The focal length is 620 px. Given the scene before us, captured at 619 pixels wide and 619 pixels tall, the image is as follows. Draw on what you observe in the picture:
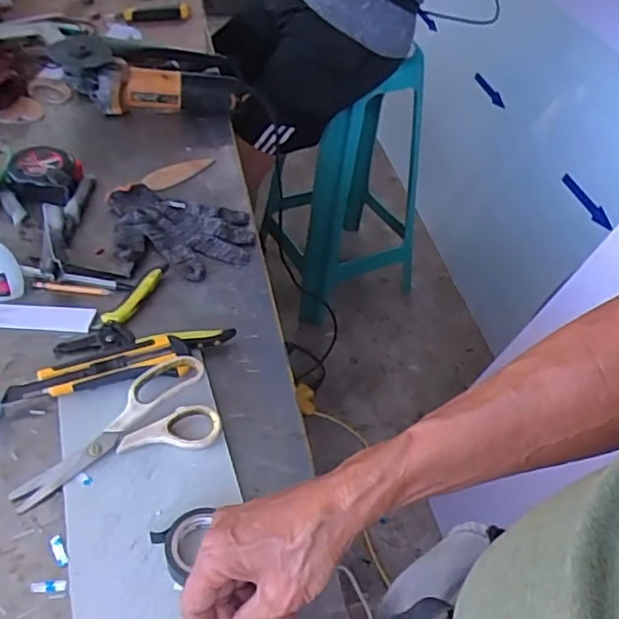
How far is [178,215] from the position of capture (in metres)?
0.779

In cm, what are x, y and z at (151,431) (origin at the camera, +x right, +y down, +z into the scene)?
(-13.9, 10.6, 54.3)

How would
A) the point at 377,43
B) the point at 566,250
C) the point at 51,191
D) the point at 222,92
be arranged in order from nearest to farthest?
the point at 51,191 < the point at 222,92 < the point at 377,43 < the point at 566,250

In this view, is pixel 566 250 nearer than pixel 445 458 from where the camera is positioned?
No

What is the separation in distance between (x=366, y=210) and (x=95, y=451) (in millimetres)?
1645

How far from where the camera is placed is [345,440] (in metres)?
1.435

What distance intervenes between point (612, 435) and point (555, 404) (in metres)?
0.041

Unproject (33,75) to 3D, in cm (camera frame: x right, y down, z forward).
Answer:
(-45.4, -38.5, 102.2)

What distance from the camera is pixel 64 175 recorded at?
769 mm

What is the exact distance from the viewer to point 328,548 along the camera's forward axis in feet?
1.195

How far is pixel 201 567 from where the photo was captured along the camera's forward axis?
0.372m

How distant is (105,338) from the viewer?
62.3 cm

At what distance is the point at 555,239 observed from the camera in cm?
186.6

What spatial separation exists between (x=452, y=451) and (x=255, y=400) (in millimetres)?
265

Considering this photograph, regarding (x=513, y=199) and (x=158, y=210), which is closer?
(x=158, y=210)

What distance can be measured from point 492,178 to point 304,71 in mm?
889

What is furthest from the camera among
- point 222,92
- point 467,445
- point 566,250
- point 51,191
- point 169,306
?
point 566,250

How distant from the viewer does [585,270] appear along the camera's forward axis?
3.656 feet

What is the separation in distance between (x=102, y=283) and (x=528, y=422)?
1.597 ft

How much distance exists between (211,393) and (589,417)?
0.335m

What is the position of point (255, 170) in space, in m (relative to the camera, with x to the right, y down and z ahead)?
(-0.124, -0.315, 1.409)

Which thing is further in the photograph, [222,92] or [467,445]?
[222,92]

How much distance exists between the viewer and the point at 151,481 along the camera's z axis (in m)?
0.517
